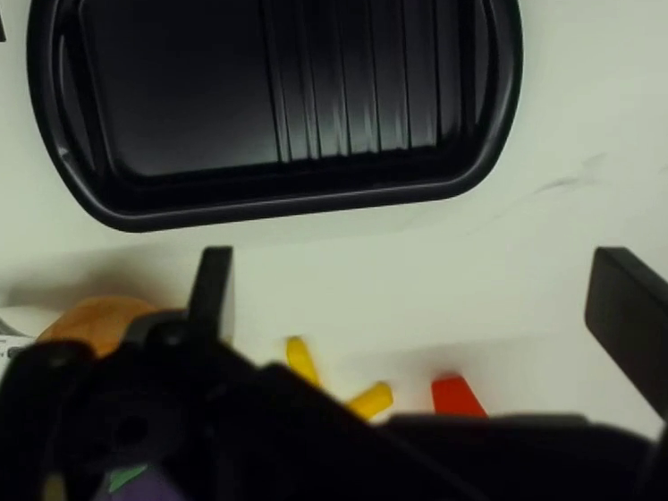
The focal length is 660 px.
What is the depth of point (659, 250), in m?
0.405
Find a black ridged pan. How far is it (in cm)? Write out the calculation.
Location: (276, 210)
Endpoints: (32, 104), (521, 40)
Size in pixels = sqrt((521 - 32)**2 + (104 - 40)**2) = 493 px
Actual size ~ 25.8 cm
Distance = focal length * actual size / size in pixels = 660 * 25.8 / 493 = 34.5 cm
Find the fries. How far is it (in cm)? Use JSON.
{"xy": [370, 401], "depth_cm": 43.9}
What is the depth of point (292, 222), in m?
0.402
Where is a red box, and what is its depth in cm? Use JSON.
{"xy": [455, 396], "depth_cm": 42.6}
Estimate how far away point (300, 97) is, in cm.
37.2
